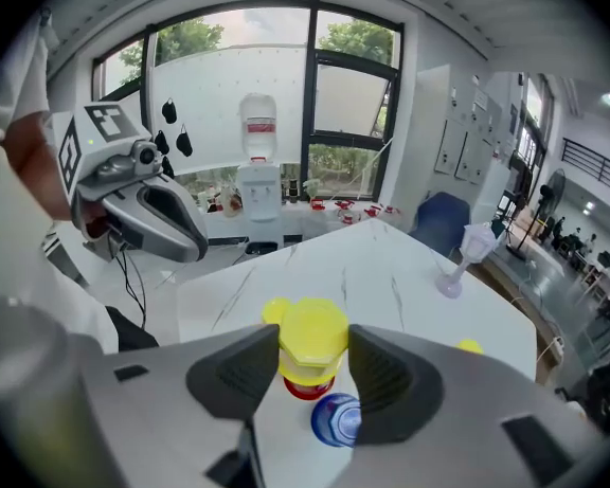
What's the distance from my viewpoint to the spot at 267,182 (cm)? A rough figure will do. about 111 cm
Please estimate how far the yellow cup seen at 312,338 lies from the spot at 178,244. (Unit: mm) about 132 mm
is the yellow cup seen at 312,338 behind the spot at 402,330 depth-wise no
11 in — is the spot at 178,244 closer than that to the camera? yes
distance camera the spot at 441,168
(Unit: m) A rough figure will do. about 0.99 m
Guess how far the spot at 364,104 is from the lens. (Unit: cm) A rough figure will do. about 129 cm
